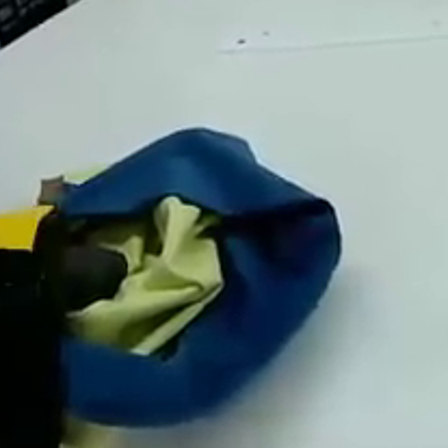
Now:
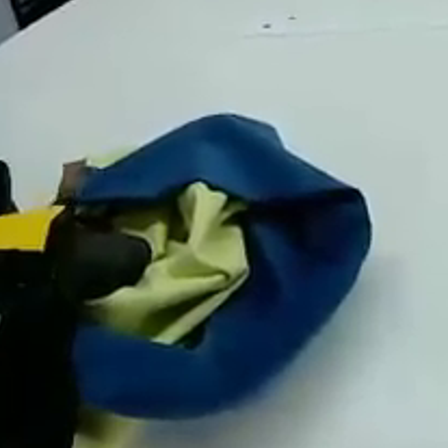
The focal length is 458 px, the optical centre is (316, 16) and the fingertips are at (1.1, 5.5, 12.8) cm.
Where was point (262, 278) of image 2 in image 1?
[235, 290]
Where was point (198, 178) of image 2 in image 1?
[171, 192]
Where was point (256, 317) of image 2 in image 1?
[229, 328]
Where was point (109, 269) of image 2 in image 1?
[87, 281]
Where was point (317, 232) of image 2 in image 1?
[286, 245]
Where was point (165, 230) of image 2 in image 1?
[141, 244]
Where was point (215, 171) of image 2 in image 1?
[188, 185]
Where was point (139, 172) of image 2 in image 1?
[115, 187]
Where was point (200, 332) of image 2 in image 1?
[174, 343]
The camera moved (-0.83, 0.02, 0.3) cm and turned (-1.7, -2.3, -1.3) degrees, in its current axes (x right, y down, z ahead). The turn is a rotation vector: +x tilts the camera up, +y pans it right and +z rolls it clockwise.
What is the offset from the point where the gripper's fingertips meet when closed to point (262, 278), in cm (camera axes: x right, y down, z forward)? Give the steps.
Same point in image 1: (235, 290)
Lens distortion: too large to triangulate
Depth ~ 18.8 cm
Right of the camera ~ -2.5 cm
Down from the camera ~ 12.2 cm
Offset = (right, down, depth) - fingertips = (-2.5, 12.2, 18.8) - (1.1, 5.5, 12.8) = (-3.6, 6.7, 6.0) cm
Would closing now pinch that exact spot? no
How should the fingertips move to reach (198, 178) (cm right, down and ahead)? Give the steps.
Same point in image 1: (171, 192)
Lens distortion: too large to triangulate
Depth ~ 23.4 cm
Right of the camera ~ -6.5 cm
Down from the camera ~ 8.9 cm
Offset = (right, down, depth) - fingertips = (-6.5, 8.9, 23.4) - (1.1, 5.5, 12.8) = (-7.6, 3.4, 10.6) cm
Would closing now pinch that exact spot? no
